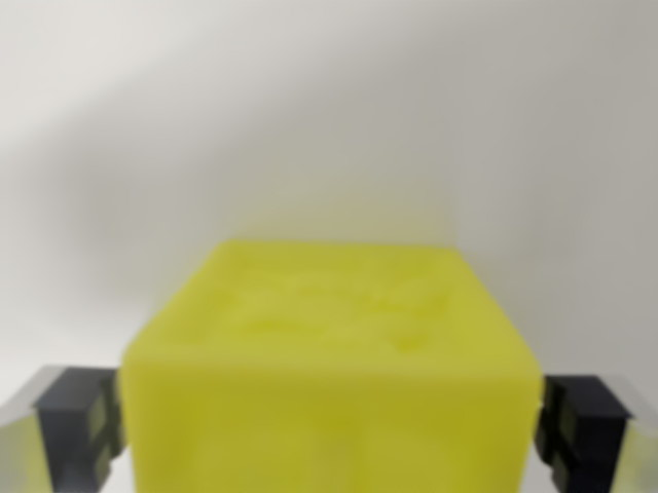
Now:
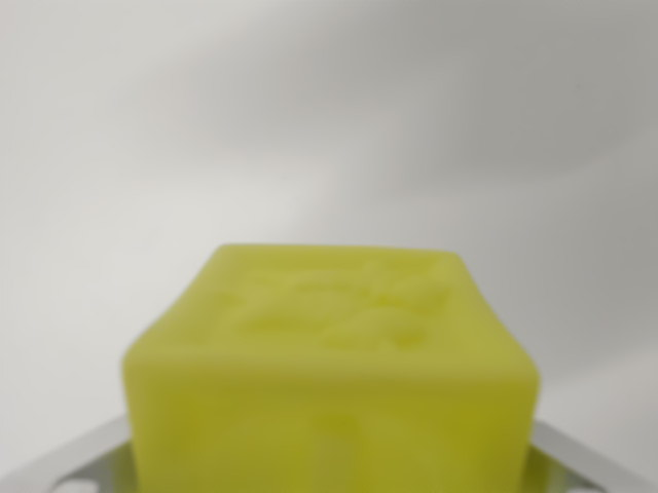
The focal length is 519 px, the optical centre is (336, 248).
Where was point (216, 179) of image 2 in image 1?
[87, 265]
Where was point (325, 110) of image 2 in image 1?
[306, 129]
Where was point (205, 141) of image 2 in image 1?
[59, 191]
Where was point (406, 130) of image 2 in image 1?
[473, 170]
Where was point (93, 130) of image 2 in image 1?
out of view
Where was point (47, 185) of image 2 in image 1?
out of view
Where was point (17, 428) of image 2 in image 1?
out of view
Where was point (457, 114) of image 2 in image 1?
[579, 137]
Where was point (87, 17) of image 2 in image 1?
out of view
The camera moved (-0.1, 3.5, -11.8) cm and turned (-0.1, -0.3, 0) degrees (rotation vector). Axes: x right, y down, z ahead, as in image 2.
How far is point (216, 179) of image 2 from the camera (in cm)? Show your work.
Match in image 1: (87, 265)
Lens distortion: small
Corrected for the turn = (87, 265) rotated by (0.1, 0.3, 0) degrees = (90, 264)
Shift in x = 90 - 216 = -126 px
Pixels from centre = 90 - 336 = -246 px
Depth = (focal length * move right - pixels from centre * move ahead) / shift = (519 * (-0.1) - (-246) * (-11.8)) / (-126) = (-51.9 - 2902.8) / (-126) = -2954.7 / (-126) = 23.4 cm
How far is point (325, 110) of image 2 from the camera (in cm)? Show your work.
Match in image 1: (306, 129)
Lens distortion: small
Corrected for the turn = (306, 129) rotated by (0.1, 0.3, 0) degrees = (309, 128)
Shift in y = 128 - 110 = 18 px
Pixels from centre = 128 - 248 = -120 px
Depth = (focal length * move down - pixels from centre * move ahead) / shift = (519 * 3.5 - (-120) * (-11.8)) / 18 = (1816.5 - 1416) / 18 = 400.5 / 18 = 22.2 cm
